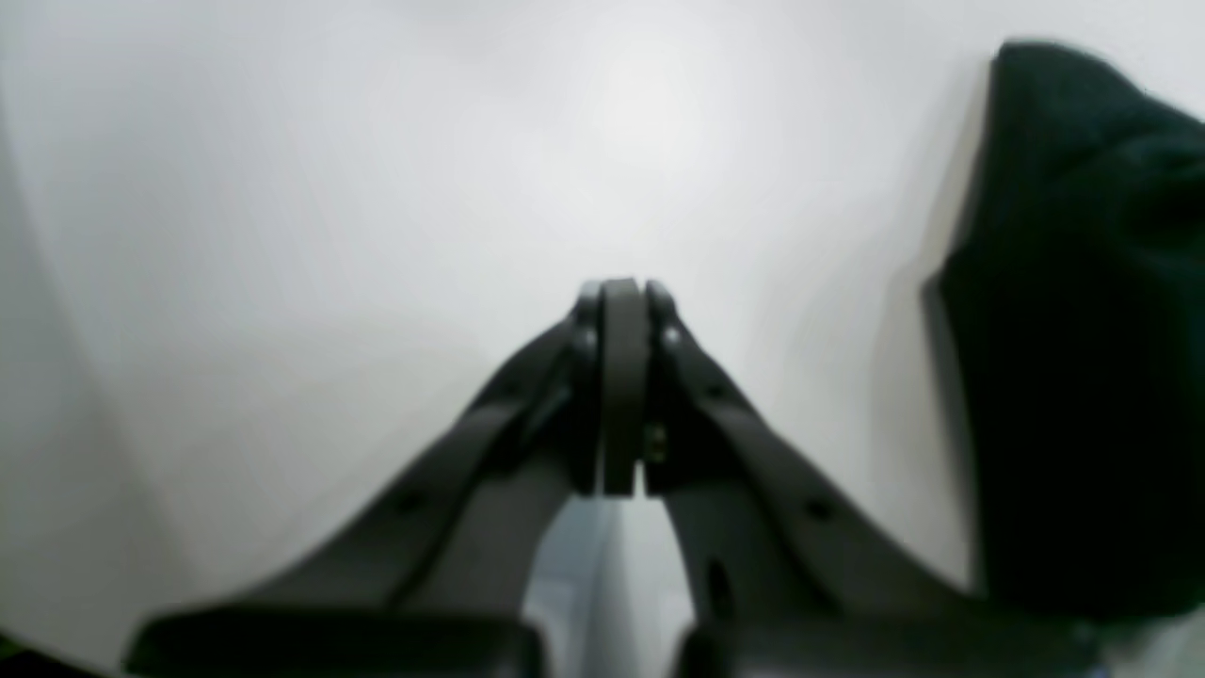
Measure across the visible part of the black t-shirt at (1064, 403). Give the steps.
True size ≈ 15.9 cm
Edge pixels: (1064, 47), (1064, 613)
Size in the image = 613 - 47 = 566 px
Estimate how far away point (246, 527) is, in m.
0.123
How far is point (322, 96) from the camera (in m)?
0.135
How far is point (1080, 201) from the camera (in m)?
0.124
